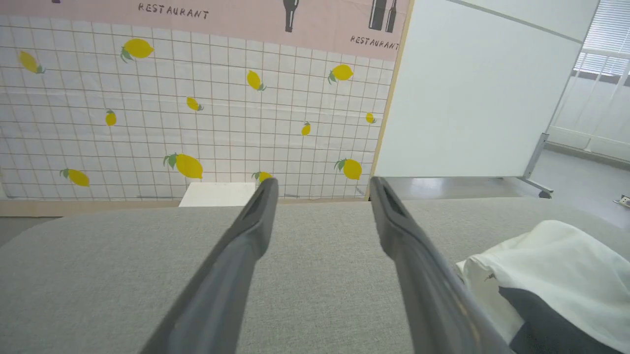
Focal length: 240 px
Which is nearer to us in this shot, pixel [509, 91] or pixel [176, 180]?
pixel [176, 180]
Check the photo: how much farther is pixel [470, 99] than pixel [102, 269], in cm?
92.0
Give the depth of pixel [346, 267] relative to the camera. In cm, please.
27.9
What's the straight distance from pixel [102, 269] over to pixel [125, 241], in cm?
4.8
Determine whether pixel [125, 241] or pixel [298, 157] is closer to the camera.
pixel [125, 241]
